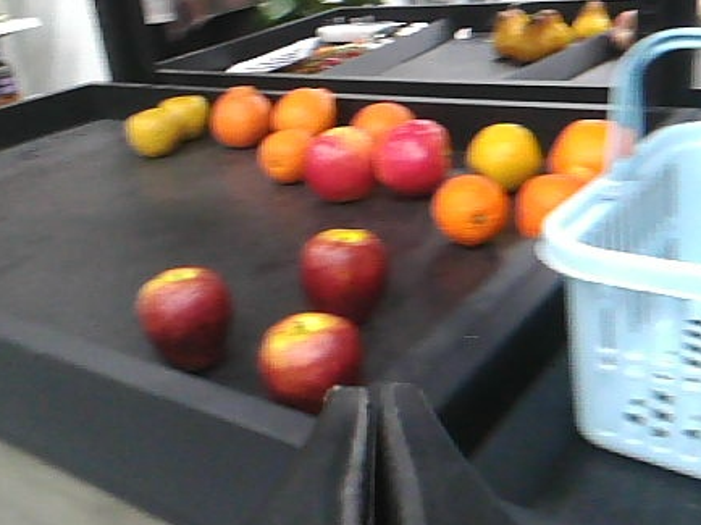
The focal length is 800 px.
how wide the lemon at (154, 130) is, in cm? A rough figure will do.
8 cm.

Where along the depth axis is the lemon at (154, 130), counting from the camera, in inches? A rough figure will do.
51 in.

